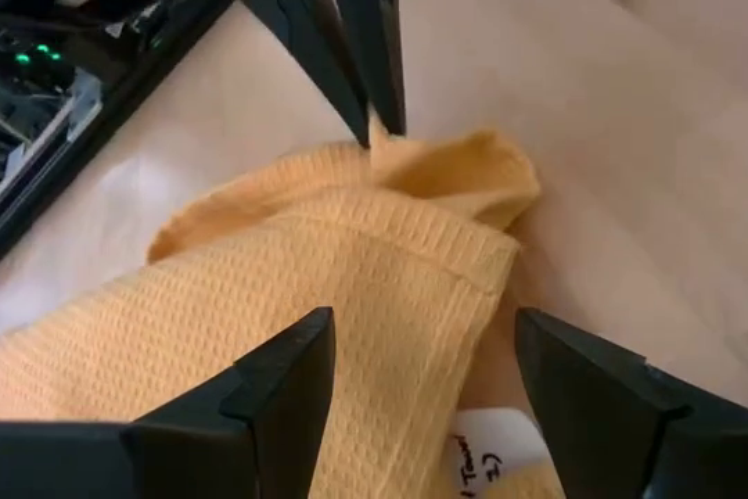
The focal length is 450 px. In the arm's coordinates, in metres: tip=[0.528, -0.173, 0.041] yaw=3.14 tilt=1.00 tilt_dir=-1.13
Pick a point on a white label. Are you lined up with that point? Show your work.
White label: at (485, 466)
Where the gripper would land if lowered vertically: (454, 344)
Offset right in the image ~ -0.006 m (measured parallel to the ground, though from here the point appears right of the landing spot)
Offset up in the image ~ -0.027 m
Image right, in the arm's axes = (cos(yaw), sin(yaw)) = (cos(3.14), sin(3.14)) = (-1.000, 0.002)
Image up, in the arm's axes = (-sin(yaw), cos(yaw)) = (-0.002, -1.000)
Move = offset right * image right + offset up * image up = -0.006 * (-1.000, 0.002) + (-0.027) * (-0.002, -1.000) = (0.006, 0.027) m
New position = tip + move = (0.528, -0.173) + (0.006, 0.027) = (0.534, -0.146) m
Distance to move = sqrt(0.006**2 + 0.027**2) = 0.028 m
Lined up (within 0.02 m)? 0.028 >= 0.02, so no
